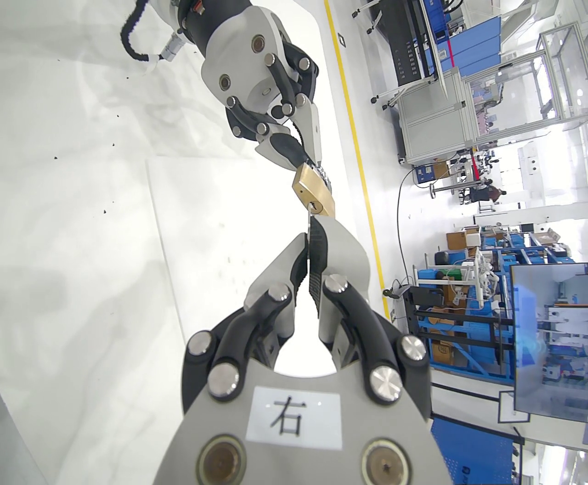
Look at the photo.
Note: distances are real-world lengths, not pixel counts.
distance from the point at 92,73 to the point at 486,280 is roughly 300 cm
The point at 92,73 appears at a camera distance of 22 cm.
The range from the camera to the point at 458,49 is 405 cm.
